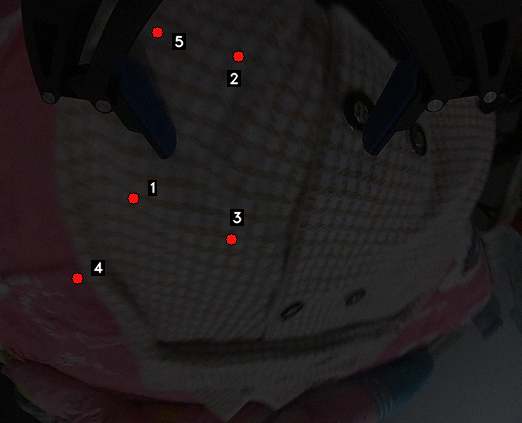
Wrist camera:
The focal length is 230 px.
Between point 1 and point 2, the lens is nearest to point 2.
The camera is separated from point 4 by 17.3cm.
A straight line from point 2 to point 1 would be 9.7cm long.
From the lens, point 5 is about 7.5cm away.
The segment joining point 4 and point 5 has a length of 22.6cm.
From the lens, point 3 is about 15.1cm away.
